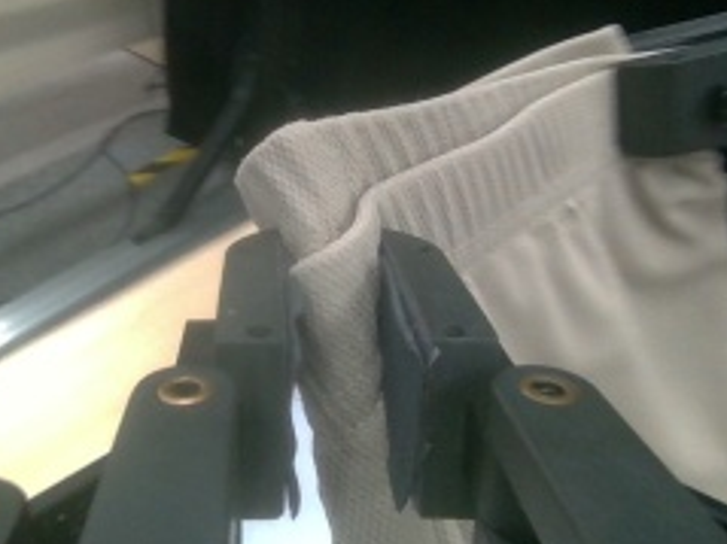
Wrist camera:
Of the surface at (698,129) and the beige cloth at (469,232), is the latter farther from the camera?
no
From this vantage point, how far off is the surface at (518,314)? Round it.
15 cm
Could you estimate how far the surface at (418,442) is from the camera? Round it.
8 cm
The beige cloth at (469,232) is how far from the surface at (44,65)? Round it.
156 cm
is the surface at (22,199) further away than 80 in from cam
no
